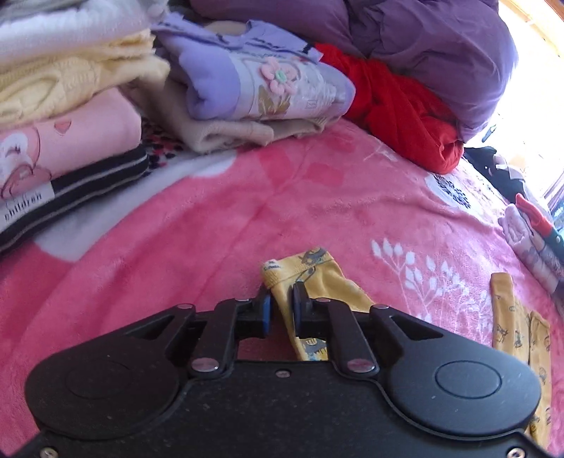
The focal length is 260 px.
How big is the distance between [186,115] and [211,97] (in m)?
0.031

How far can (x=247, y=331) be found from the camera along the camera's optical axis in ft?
0.298

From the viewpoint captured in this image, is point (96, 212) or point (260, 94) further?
point (260, 94)

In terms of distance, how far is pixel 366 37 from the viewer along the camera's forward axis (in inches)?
18.28

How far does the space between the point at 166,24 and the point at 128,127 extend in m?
0.165

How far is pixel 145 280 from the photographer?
5.17 inches

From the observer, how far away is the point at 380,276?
0.692ft

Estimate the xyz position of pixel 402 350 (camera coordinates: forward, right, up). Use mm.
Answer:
(65, 34, -36)

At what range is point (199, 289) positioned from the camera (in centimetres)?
14.2

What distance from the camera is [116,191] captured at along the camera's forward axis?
0.525 feet

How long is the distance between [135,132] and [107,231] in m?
0.062

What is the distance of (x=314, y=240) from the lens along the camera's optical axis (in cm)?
20.5

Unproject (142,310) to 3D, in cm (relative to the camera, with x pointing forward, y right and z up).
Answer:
(12.0, -7.4, -4.4)

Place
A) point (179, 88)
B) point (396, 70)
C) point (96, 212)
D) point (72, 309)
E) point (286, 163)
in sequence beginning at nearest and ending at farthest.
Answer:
point (72, 309) → point (96, 212) → point (179, 88) → point (286, 163) → point (396, 70)

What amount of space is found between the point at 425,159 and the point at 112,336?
1.726ft

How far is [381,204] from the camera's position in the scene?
0.284 metres

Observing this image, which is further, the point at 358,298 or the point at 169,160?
the point at 169,160

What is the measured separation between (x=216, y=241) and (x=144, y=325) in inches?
3.78

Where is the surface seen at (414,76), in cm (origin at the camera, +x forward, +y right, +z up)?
(43.5, 27.4, 31.7)

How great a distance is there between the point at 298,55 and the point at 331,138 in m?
0.127

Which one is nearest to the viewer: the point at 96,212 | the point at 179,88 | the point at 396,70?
the point at 96,212

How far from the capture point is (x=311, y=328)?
9.2cm

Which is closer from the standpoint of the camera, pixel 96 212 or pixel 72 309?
pixel 72 309
